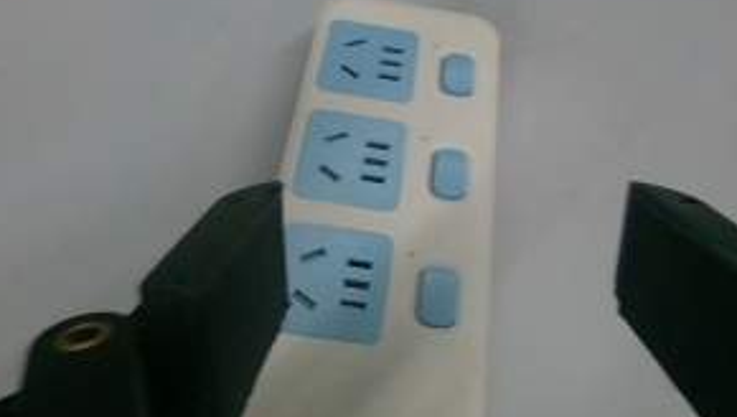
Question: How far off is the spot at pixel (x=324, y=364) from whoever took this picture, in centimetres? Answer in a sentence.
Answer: The estimated depth of the spot at pixel (x=324, y=364) from the camera is 16.2 centimetres.

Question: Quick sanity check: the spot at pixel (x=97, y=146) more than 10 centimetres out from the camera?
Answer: yep

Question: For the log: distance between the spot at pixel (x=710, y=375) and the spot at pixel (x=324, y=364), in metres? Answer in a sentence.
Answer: A string stretched from the spot at pixel (x=710, y=375) to the spot at pixel (x=324, y=364) would measure 0.108 metres.

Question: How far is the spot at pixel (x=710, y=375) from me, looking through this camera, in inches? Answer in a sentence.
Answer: Looking through the camera, the spot at pixel (x=710, y=375) is about 3.0 inches away.

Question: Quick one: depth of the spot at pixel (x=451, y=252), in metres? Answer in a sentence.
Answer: The range from the camera to the spot at pixel (x=451, y=252) is 0.177 metres.

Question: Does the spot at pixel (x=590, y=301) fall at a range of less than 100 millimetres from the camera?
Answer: nope

